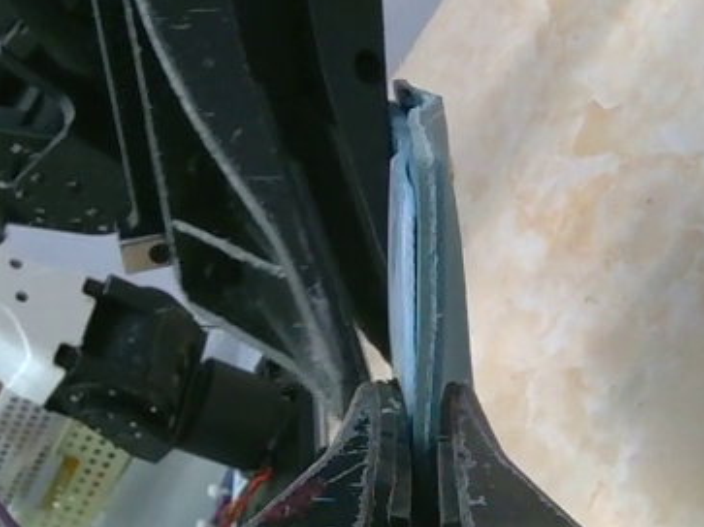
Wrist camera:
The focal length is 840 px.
Prompt: Report the point-to-point distance between the spot at pixel [136, 369] and the spot at pixel [456, 148]. Give it in m. Digits only.
Response: 0.228

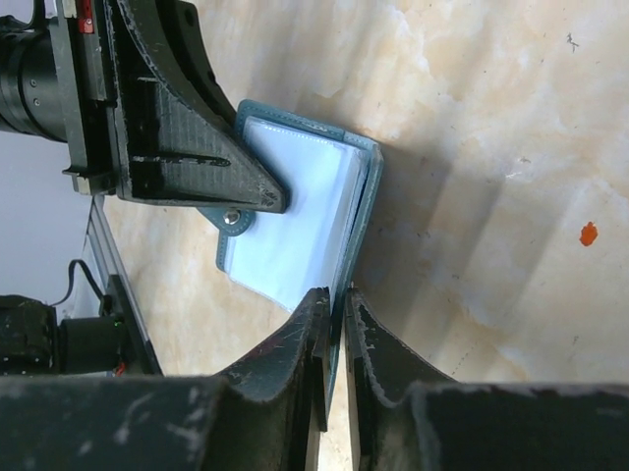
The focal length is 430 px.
Prompt: Report the point-to-point distance between the spot at pixel [443, 203] and the spot at pixel [228, 256]. Give it in m. Digits only.
Response: 0.134

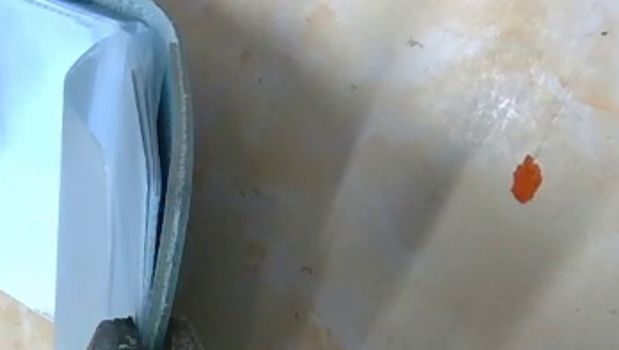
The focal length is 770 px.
Prompt: Report the point-to-point distance between the spot at pixel [523, 283] and the spot at pixel [203, 206]. Give it in m. Digits only.
Response: 0.083

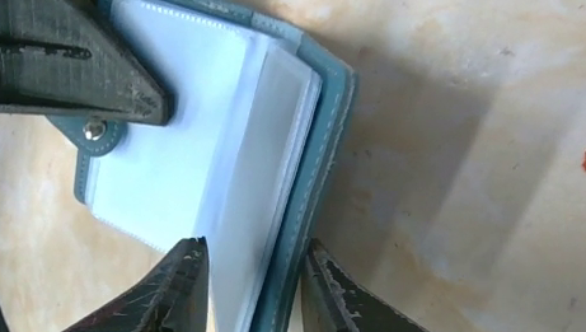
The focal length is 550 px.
Prompt: Report the point-to-point distance between the spot at pixel [576, 159] and the spot at pixel [319, 12]. Give it in m. Digits only.
Response: 0.095

